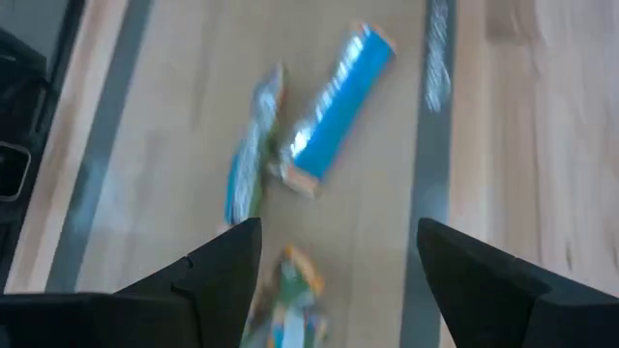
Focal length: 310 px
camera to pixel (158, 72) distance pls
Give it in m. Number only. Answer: 0.281
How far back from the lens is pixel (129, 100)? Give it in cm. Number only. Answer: 27.9
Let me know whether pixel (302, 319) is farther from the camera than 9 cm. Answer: Yep.
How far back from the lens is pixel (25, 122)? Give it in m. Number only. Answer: 0.266
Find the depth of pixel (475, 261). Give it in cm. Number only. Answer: 7.5
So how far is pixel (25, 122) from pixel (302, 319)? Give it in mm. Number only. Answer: 283
